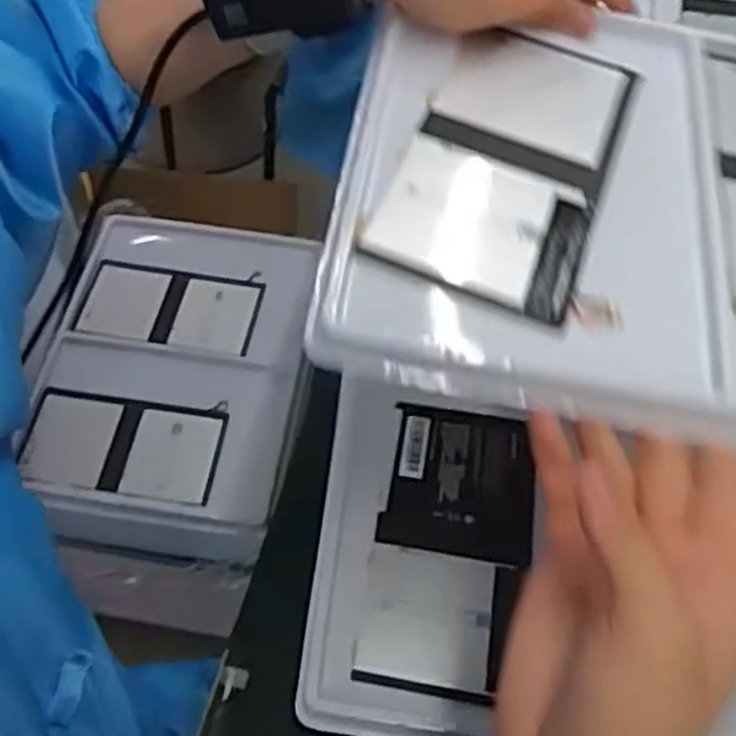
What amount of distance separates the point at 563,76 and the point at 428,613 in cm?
29.9

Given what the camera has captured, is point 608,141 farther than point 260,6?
Yes

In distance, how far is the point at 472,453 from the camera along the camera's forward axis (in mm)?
548

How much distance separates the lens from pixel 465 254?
0.364 m

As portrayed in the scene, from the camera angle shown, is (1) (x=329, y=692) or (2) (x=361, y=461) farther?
(2) (x=361, y=461)

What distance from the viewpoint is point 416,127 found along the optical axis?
15.86 inches

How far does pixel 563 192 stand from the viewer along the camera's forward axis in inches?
15.31

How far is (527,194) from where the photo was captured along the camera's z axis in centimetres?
38.6

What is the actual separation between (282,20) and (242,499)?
0.443 metres

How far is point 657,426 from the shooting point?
33.9 centimetres

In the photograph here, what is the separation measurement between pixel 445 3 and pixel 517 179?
10.4cm

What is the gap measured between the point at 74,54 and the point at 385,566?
0.325 meters

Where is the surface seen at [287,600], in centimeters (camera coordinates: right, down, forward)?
(-4.8, 13.9, 52.5)

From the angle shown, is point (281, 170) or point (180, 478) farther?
point (281, 170)

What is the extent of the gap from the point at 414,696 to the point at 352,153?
0.284 metres

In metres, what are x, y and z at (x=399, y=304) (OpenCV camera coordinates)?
(0.013, -0.026, 0.347)

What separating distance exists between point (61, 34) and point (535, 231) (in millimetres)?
244

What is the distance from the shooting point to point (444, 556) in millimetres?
513

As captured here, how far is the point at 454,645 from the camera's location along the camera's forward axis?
48.4cm

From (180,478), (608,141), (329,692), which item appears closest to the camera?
(608,141)

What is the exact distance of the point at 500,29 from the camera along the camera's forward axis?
17.23 inches

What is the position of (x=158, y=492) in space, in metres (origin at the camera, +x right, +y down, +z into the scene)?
(-0.177, 0.104, 0.726)

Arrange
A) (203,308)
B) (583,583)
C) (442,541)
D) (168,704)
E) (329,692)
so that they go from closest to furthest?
(583,583) → (329,692) → (442,541) → (168,704) → (203,308)
